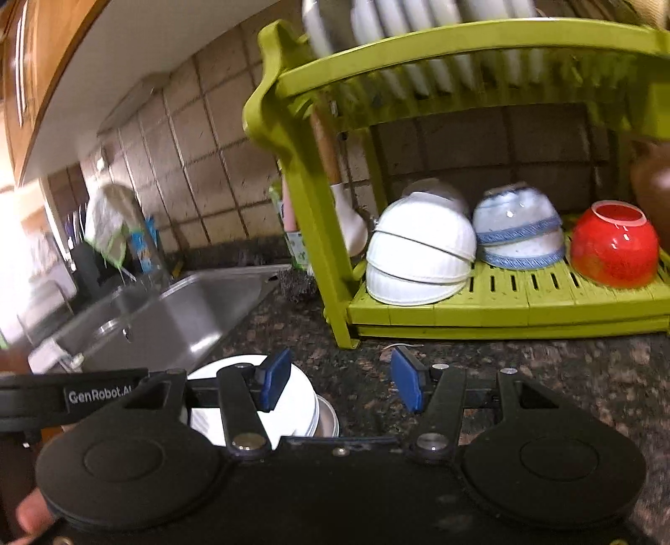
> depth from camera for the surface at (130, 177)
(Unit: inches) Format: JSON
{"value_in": 33.5}
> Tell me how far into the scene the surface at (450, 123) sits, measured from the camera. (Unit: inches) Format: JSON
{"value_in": 18.2}
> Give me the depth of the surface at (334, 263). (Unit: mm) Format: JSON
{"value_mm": 342}
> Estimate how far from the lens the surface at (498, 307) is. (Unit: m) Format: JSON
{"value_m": 0.277}
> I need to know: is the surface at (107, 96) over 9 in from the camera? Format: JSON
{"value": true}
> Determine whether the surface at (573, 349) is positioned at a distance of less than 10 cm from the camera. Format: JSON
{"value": false}
